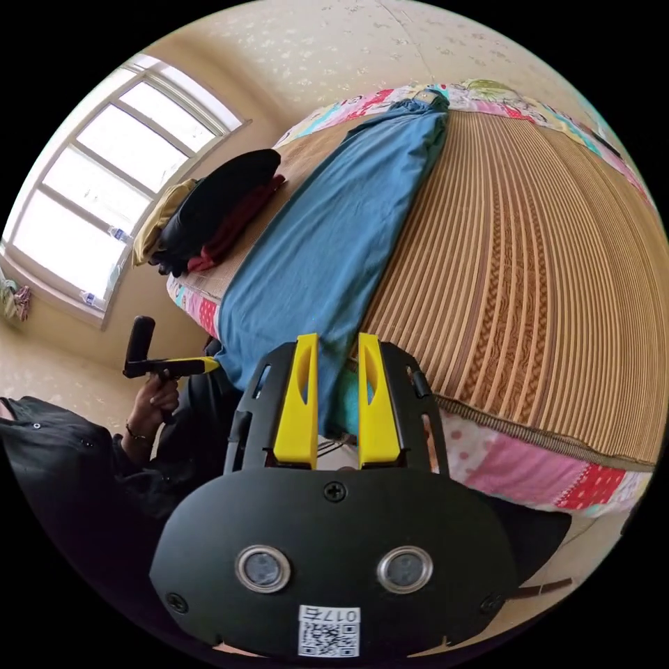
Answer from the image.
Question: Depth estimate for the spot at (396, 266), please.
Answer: Looks like 21.0 cm.

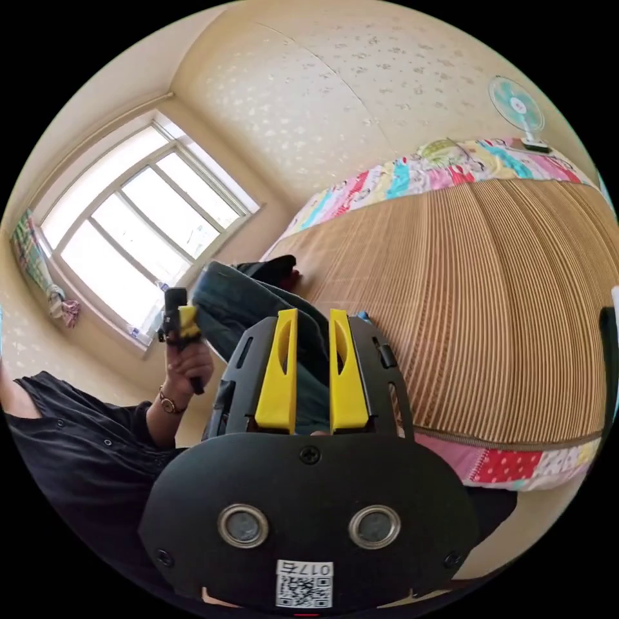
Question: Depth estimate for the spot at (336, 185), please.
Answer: Looks like 143.4 cm.

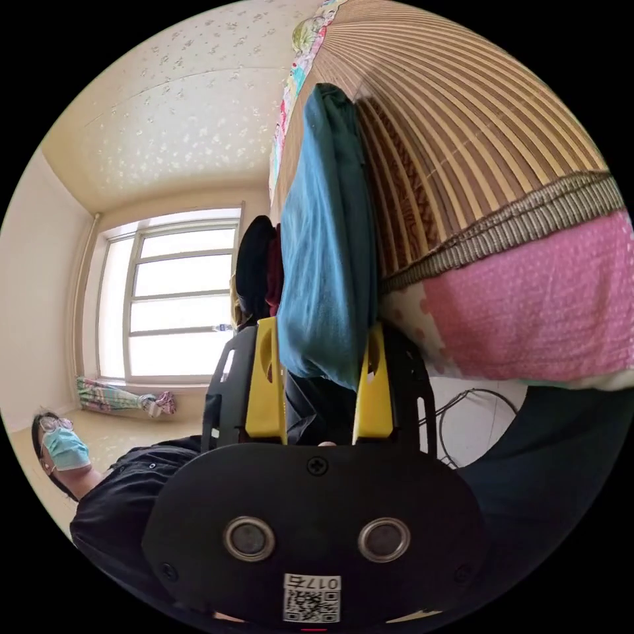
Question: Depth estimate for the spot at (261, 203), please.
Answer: Looks like 170.8 cm.

